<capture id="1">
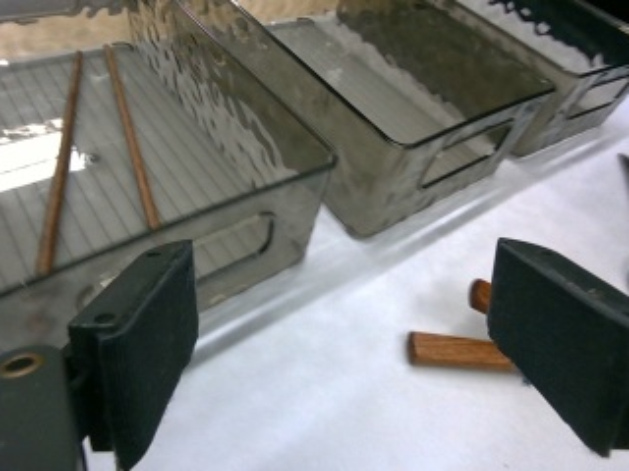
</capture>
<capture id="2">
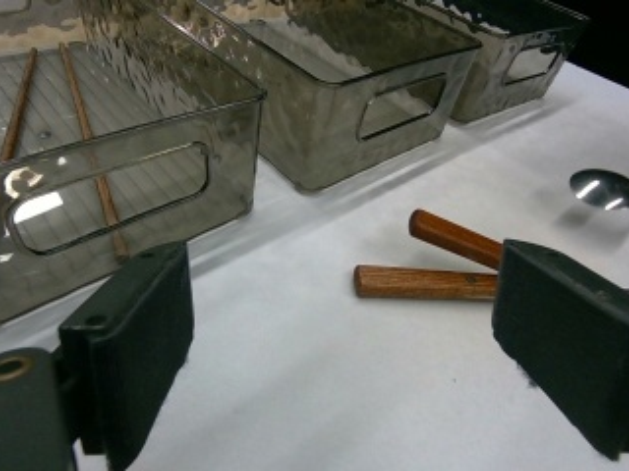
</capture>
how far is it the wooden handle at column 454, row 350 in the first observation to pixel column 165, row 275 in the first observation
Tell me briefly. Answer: That's roughly 0.176 m.
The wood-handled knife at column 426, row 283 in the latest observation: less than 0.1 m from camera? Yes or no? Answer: no
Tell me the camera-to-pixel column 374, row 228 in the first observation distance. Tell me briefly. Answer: 0.258 m, roughly.
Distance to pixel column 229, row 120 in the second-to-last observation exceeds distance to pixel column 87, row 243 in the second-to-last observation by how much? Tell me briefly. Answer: It's 0.036 m deeper.
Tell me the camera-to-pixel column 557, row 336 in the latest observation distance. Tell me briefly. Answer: About 0.080 m.
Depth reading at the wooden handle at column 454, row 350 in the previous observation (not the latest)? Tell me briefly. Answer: Its depth is about 0.216 m.
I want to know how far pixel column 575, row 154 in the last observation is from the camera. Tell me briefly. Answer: 0.367 m.
